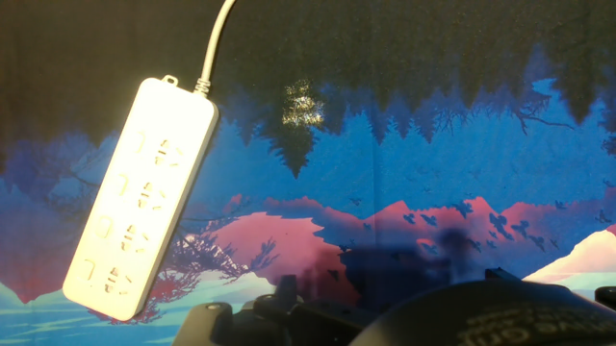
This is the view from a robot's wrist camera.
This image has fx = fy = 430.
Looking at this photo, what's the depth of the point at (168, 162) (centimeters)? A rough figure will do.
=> 40
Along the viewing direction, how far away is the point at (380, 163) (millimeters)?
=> 426
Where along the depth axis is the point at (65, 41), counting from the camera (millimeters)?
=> 424
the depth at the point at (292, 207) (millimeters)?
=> 428
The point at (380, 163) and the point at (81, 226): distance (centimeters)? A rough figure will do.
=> 30
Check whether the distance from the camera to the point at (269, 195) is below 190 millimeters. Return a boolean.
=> false
